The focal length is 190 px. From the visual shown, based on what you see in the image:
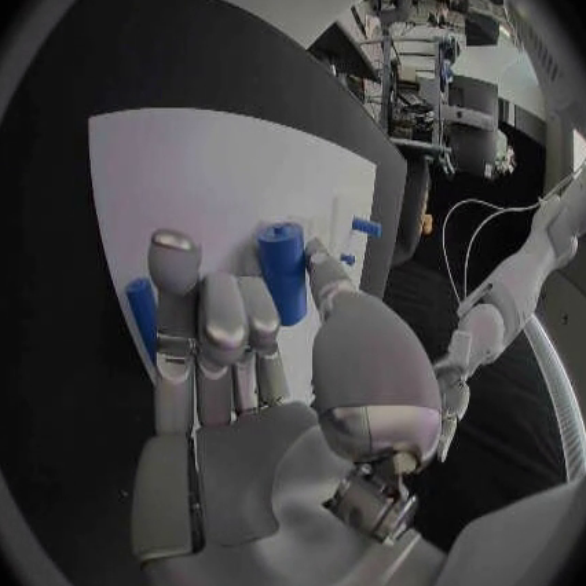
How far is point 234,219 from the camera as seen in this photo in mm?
128

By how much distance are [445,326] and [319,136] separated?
2181 millimetres

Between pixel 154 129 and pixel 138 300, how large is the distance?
0.07 metres

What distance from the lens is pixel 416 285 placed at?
2.22m

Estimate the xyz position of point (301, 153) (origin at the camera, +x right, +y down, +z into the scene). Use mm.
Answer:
(9, -108, 159)

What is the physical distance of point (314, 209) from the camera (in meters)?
0.20

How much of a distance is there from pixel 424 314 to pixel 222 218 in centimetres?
223.4

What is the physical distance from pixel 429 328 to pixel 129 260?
2135 mm

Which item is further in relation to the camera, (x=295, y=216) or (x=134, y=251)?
(x=295, y=216)

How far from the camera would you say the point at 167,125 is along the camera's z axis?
7.3 cm

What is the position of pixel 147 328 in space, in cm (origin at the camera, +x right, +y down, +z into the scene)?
(-7.9, 1.5, 8.1)

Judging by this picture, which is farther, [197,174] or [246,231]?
[246,231]

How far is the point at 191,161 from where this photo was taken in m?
0.09

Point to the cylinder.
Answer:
(282,274)

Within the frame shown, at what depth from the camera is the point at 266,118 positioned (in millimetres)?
120

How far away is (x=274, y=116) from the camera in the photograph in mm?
125

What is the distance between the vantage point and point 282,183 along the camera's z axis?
0.15 metres

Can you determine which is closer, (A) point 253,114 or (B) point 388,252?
(A) point 253,114
